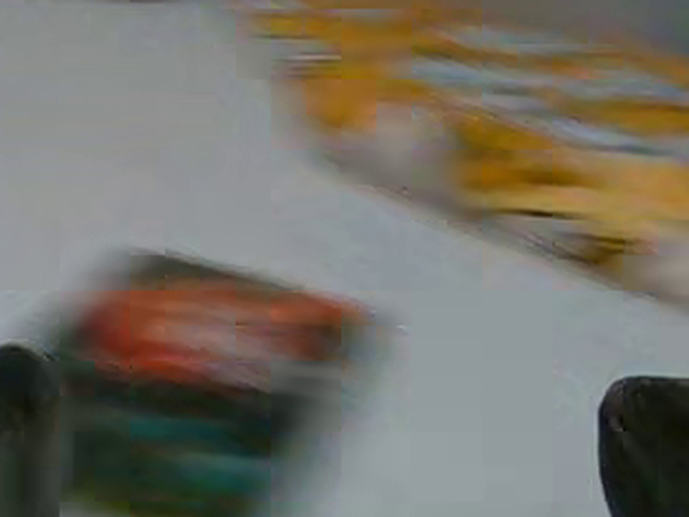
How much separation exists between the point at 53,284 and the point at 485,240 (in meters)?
0.30

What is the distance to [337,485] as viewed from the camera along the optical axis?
1.235 ft

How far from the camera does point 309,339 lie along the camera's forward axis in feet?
1.51

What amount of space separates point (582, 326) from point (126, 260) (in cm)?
27.0

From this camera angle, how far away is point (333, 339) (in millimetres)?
467

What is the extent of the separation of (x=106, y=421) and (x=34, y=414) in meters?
0.30

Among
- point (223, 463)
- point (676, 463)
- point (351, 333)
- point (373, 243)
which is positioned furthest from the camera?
point (373, 243)

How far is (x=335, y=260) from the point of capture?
0.56 metres

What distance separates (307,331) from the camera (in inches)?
18.38

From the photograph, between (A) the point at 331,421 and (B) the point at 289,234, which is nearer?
(A) the point at 331,421

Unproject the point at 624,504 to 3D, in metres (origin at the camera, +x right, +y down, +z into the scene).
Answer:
(0.031, 0.028, 0.101)

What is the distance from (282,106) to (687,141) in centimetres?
38.6

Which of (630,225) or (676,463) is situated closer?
(676,463)

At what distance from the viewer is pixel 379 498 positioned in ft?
1.24

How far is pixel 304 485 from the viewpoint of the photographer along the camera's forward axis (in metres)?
0.37

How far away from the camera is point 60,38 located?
0.92 metres

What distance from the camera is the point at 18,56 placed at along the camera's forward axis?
0.85 meters

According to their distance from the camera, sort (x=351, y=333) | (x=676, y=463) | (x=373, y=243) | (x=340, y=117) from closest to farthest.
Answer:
1. (x=676, y=463)
2. (x=351, y=333)
3. (x=373, y=243)
4. (x=340, y=117)

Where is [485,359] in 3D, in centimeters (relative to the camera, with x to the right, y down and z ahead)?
(7.5, 5.5, 48.5)

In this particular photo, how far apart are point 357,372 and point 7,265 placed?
20.1cm

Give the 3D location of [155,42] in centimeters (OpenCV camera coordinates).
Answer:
(-20.6, -23.3, 96.7)

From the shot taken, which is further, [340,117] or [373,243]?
[340,117]

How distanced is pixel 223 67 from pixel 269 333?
0.53 meters
